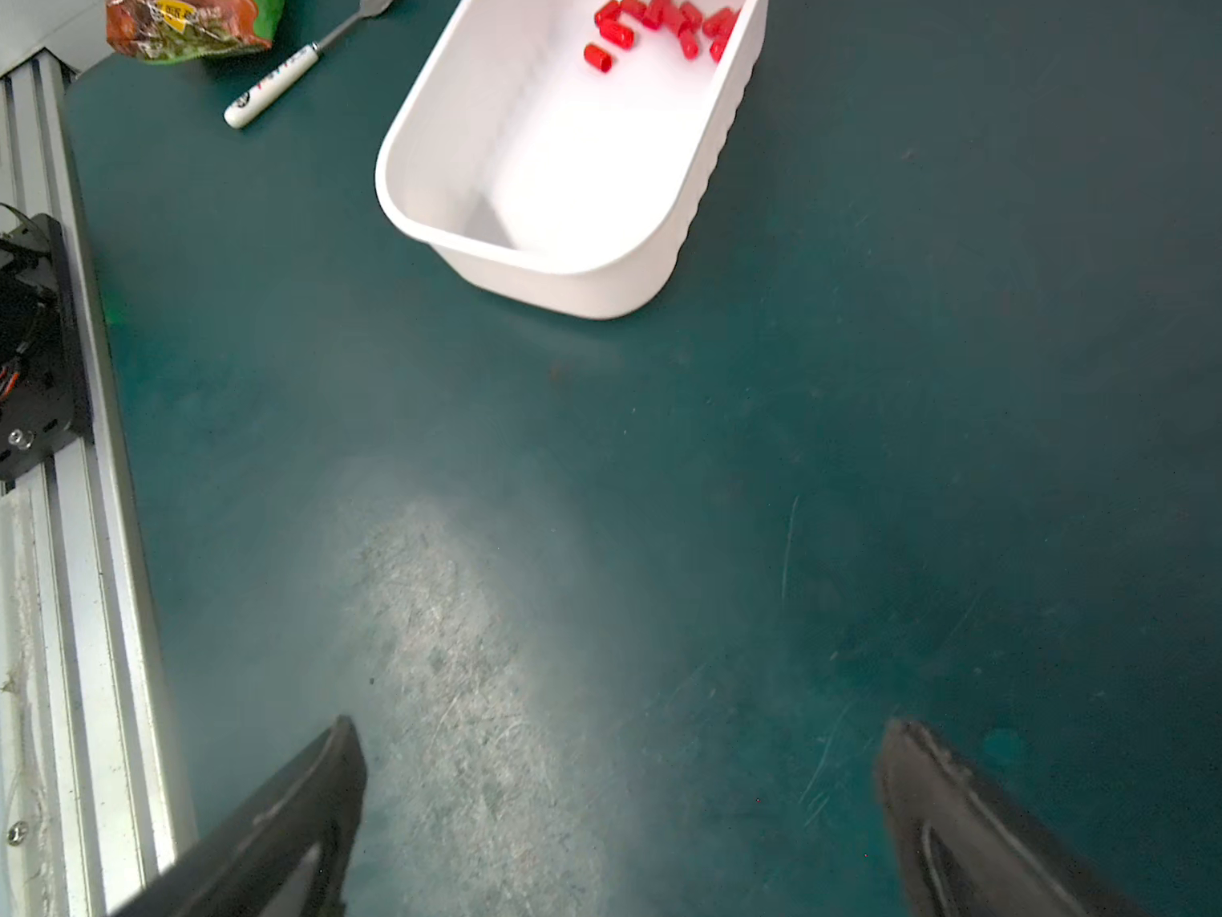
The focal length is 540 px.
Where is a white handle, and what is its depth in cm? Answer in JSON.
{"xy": [259, 97], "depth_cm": 42.2}
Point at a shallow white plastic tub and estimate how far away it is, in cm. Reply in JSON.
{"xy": [543, 168], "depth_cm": 35.5}
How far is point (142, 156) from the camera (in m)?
0.445
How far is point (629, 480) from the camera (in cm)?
28.1
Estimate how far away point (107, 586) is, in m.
0.320
